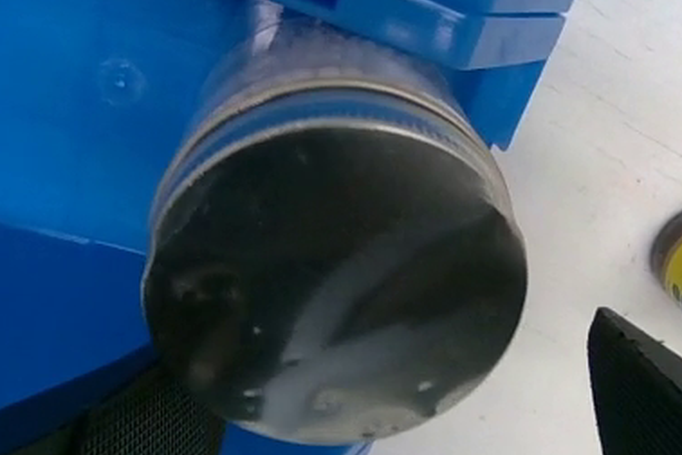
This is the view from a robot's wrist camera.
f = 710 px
[INFO] the squat silver-lidded jar width across (centimetres): 6
[INFO] range to the squat silver-lidded jar (centimetres): 10
